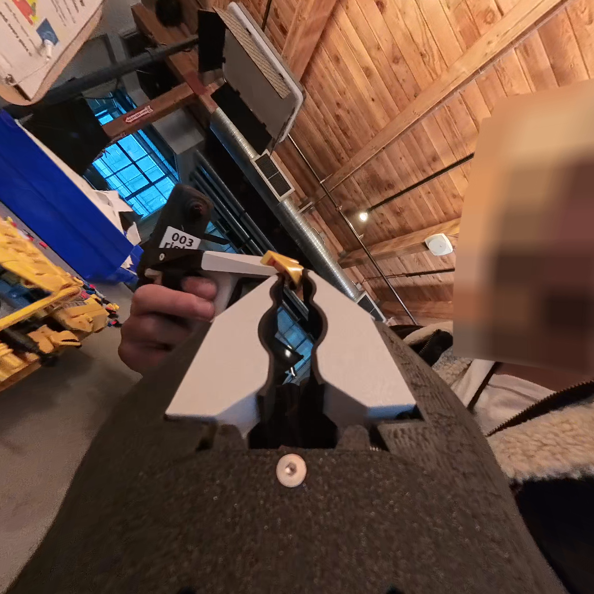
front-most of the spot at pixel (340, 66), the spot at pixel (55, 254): the spot at pixel (55, 254)
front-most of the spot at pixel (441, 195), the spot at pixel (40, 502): the spot at pixel (40, 502)
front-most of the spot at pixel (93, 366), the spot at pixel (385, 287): the spot at pixel (93, 366)
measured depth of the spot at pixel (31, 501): 12.4 cm
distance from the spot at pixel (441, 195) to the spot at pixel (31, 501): 337.5 cm
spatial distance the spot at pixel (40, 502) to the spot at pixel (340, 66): 359.5 cm
